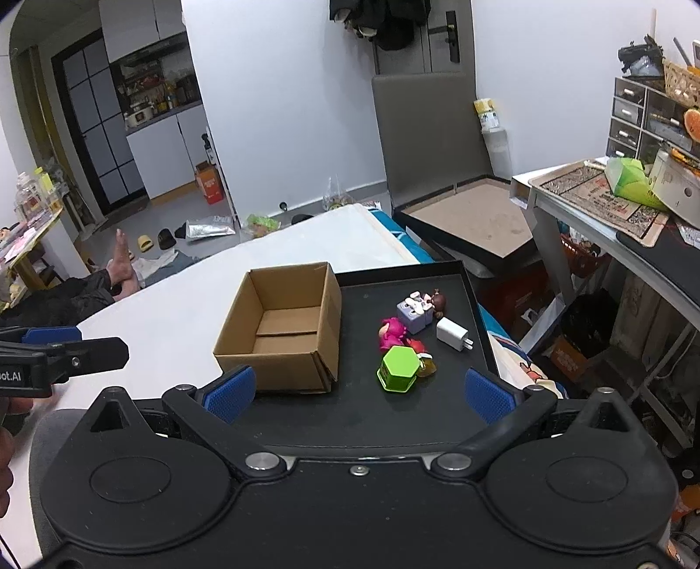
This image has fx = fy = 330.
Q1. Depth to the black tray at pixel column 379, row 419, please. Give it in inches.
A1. approximately 17.0 inches

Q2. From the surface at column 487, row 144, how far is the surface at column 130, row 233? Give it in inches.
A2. approximately 103.0 inches

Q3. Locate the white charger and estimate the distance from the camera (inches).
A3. column 452, row 334, 18.9 inches

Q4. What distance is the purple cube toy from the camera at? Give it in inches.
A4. approximately 20.5 inches

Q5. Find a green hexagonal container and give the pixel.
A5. column 397, row 367

